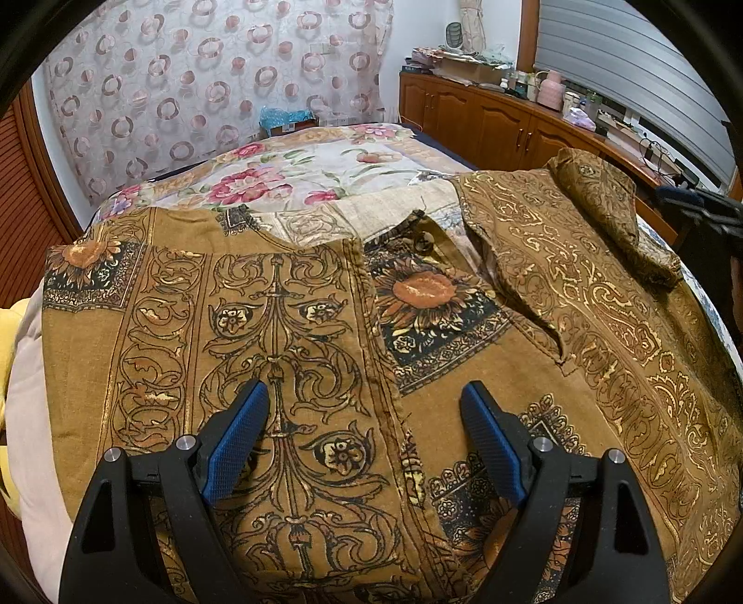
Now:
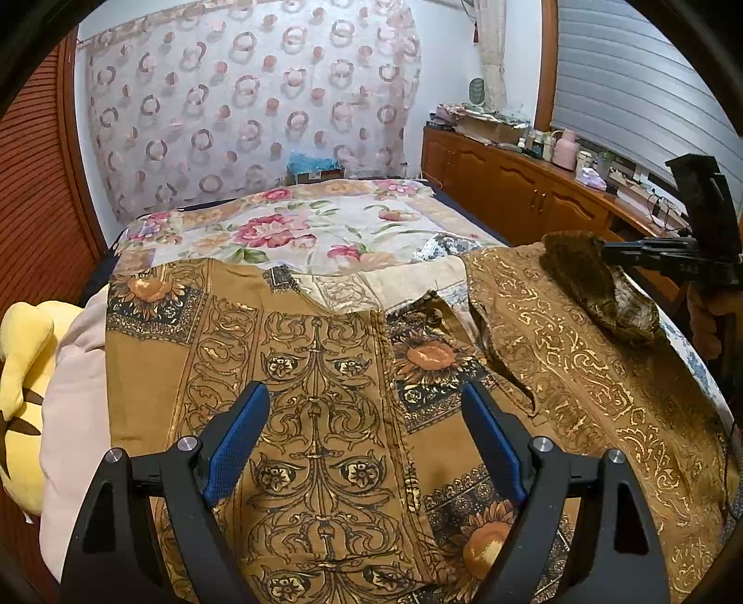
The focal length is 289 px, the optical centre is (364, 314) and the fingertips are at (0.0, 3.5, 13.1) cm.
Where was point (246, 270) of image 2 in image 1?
[197, 215]
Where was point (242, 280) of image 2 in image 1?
[191, 227]
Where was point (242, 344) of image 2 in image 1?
[186, 299]
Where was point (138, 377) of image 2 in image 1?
[70, 358]
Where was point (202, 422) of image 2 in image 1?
[138, 403]
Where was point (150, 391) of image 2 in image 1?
[82, 373]
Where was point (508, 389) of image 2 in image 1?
[526, 328]
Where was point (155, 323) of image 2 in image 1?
[87, 291]
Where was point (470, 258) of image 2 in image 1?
[460, 179]
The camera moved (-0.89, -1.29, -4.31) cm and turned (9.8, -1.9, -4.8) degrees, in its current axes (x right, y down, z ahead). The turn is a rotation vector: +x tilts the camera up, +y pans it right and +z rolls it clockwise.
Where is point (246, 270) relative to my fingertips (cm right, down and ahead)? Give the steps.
In image 1: (197, 215)
Lens distortion: too large to triangulate
Depth ≈ 23.2 cm
Right of the camera ≈ -10.2 cm
Down from the camera ≈ -3.8 cm
From the fingertips = (right, down, depth) - fingertips = (-10.2, -3.8, 23.2) - (0.0, 3.5, 13.1) = (-10.2, -7.3, 10.1) cm
Is that point where the fingertips would close? no
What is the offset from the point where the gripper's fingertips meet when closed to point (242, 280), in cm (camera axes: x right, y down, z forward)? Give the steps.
In image 1: (191, 227)
Lens distortion: too large to triangulate
Depth ≈ 21.9 cm
Right of the camera ≈ -10.0 cm
Down from the camera ≈ -2.7 cm
From the fingertips = (right, down, depth) - fingertips = (-10.0, -2.7, 21.9) - (0.0, 3.5, 13.1) = (-10.0, -6.2, 8.8) cm
Is that point where the fingertips would close? no
